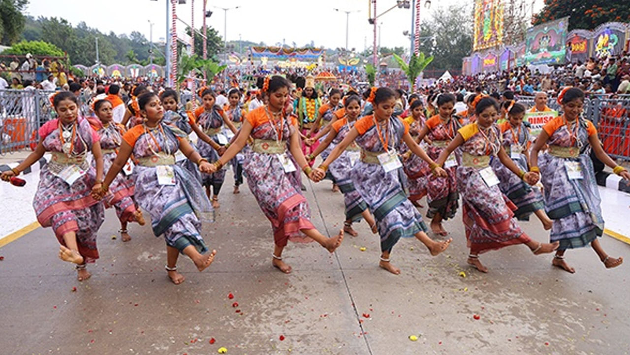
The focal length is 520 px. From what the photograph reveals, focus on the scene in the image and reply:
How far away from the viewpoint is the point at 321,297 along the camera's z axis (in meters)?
4.11

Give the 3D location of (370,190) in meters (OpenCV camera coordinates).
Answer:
(0.50, 0.12, 4.71)

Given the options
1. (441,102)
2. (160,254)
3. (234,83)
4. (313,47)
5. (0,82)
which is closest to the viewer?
(160,254)

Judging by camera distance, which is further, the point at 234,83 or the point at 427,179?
the point at 234,83

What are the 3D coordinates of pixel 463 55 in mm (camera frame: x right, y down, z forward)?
(17094, -13976, 59938)

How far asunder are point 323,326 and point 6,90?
1036 centimetres

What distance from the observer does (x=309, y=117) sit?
33.8 ft

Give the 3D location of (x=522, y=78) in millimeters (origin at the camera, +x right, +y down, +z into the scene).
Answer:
(8599, -4081, 21516)

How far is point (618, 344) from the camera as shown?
11.2 ft

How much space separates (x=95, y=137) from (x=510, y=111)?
447 centimetres

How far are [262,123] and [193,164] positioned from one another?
5.45 ft

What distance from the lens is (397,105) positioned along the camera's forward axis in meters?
5.04

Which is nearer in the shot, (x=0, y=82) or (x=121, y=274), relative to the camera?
(x=121, y=274)

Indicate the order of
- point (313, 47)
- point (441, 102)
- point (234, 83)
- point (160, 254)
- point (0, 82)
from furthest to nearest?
1. point (313, 47)
2. point (234, 83)
3. point (0, 82)
4. point (441, 102)
5. point (160, 254)

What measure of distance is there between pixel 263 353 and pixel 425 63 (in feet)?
51.0

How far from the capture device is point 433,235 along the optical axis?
6.02 metres

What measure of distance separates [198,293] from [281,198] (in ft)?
3.36

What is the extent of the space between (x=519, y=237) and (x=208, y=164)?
2728 mm

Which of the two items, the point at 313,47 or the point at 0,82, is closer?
the point at 0,82

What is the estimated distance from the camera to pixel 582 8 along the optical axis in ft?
90.7

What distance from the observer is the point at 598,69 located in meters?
17.0

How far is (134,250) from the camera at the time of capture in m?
5.29

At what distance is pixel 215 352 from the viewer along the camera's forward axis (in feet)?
10.6
